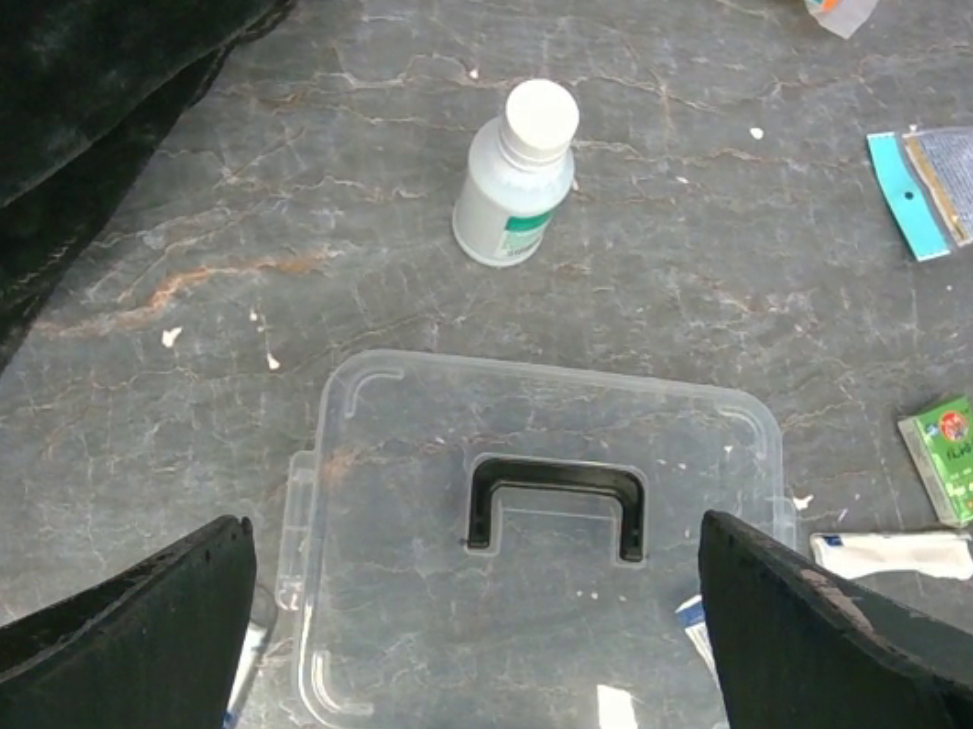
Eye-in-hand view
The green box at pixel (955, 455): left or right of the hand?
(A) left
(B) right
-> B
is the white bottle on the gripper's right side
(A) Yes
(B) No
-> A
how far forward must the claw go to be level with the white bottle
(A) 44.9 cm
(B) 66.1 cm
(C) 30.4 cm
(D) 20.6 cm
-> D
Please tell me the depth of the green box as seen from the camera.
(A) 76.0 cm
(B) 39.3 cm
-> B
